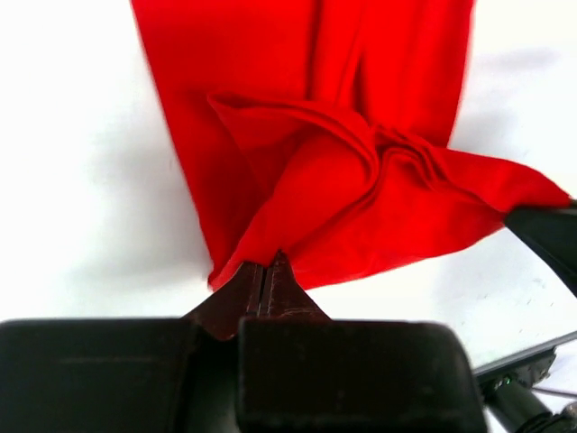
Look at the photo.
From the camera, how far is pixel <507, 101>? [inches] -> 10.6
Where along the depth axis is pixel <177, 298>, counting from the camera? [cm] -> 25.9
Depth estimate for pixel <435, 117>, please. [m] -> 0.246
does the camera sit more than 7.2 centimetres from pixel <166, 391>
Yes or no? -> No
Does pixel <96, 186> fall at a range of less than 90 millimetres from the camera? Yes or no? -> No
